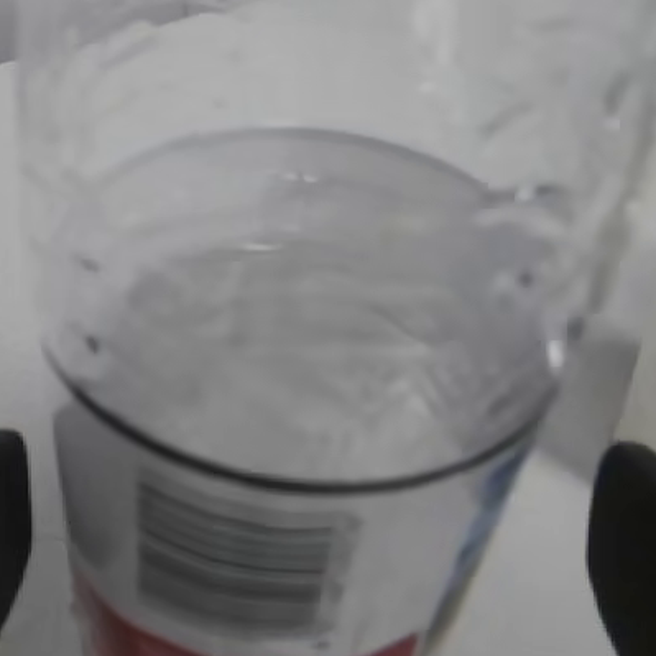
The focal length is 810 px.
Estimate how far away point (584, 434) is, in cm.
24.5
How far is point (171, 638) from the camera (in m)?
0.10
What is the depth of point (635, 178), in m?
0.38
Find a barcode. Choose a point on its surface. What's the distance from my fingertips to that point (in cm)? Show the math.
Where the fingertips would meet: at (319, 473), depth ≈ 12.0 cm
Barcode: at (232, 568), depth ≈ 8.3 cm
Forward = object depth - fingertip depth = 8.3 - 12.0 = -3.7 cm
Right of the fingertips ≈ -1.0 cm
Down from the fingertips ≈ 0.0 cm
Distance = √(forward² + right² + down²) = √((-3.7)² + (-1.0)² + 0.0²) = 3.8 cm
